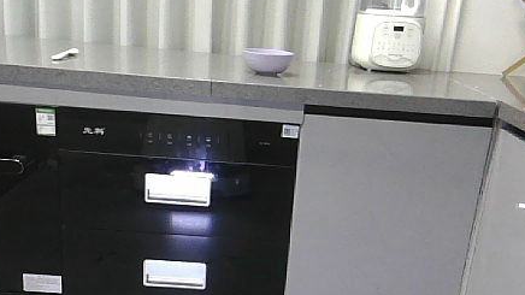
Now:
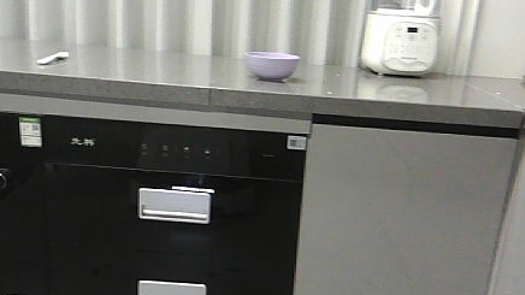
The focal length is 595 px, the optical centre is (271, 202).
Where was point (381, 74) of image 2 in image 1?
[369, 69]
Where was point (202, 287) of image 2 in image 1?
[203, 265]
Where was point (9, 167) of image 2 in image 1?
[25, 154]
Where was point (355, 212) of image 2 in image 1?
[344, 196]
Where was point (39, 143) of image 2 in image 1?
[53, 132]
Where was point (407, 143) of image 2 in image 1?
[391, 132]
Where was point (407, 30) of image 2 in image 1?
[394, 29]
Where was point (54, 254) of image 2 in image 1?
[66, 235]
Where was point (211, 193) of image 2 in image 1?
[211, 178]
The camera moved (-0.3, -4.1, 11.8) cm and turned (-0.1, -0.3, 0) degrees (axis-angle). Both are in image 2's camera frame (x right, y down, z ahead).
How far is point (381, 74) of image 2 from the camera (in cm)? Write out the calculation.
Same point in image 1: (369, 69)
Lens distortion: small
Corrected for the turn = (369, 69) rotated by (0.1, 0.3, 0) degrees = (372, 68)
Shift in x = 372 - 381 = -9 px, too small to triangulate
Estimated depth ~ 173.0 cm
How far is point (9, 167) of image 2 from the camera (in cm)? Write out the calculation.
Same point in image 1: (25, 154)
Lens distortion: small
Corrected for the turn = (25, 154) rotated by (0.1, 0.3, 0) degrees = (29, 153)
Shift in x = 29 - 9 = 20 px
Pixels from centre = 29 - 271 = -242 px
Depth = (focal length * move right - pixels from centre * move ahead) / shift = (595 * (-0.3) - (-242) * 11.8) / 20 = (-178.5 - (-2855.6)) / 20 = 2677.1 / 20 = 133.9 cm
